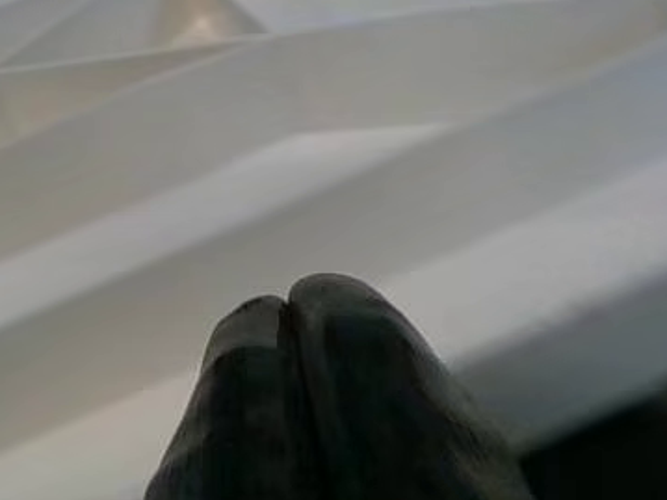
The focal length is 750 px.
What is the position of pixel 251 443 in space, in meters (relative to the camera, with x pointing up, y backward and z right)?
(-0.016, -0.064, -0.007)

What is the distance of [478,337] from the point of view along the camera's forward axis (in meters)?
0.11

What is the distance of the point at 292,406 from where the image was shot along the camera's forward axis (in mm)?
69

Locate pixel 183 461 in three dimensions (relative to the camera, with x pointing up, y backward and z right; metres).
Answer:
(-0.019, -0.068, -0.014)

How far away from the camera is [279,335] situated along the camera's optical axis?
0.08m

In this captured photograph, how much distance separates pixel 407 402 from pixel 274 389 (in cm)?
1.2

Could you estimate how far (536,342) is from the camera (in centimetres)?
11.5

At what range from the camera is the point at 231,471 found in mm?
62

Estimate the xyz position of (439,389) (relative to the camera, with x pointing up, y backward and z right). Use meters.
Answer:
(-0.013, -0.072, 0.010)

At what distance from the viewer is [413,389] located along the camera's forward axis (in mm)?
69

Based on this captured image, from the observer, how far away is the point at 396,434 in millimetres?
65

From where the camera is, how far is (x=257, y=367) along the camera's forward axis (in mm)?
74

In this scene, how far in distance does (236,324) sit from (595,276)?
0.196 feet

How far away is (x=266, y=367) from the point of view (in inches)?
2.92
